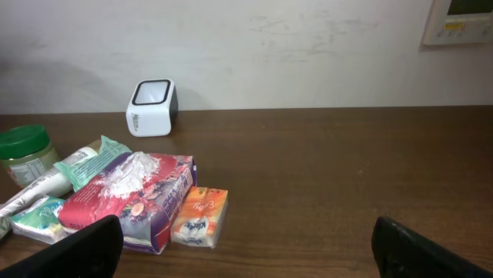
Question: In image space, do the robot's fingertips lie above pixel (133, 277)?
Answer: Yes.

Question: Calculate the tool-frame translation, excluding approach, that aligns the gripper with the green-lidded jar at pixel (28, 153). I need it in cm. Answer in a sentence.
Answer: Move 32.1 centimetres left and 10.1 centimetres down.

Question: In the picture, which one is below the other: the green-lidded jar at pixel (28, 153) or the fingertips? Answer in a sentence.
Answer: The fingertips appear below the green-lidded jar at pixel (28, 153) in the picture.

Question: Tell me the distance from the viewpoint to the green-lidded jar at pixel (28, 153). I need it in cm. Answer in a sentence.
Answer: It's roughly 36.6 centimetres from the lens.

